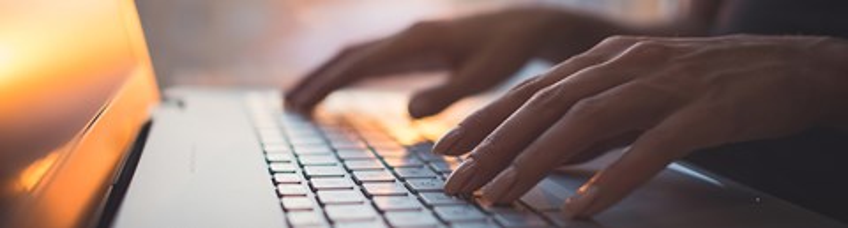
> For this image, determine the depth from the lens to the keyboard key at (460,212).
Maybe 39.5 cm.
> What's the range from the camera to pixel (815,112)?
The camera is 43.9 cm from pixel (815,112).
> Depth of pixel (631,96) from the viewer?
Looks like 42.1 cm.
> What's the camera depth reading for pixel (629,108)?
41.9 cm from the camera.
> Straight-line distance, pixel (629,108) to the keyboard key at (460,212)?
My estimate is 6.6 cm.
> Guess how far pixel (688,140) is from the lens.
I'd estimate 40.9 cm.
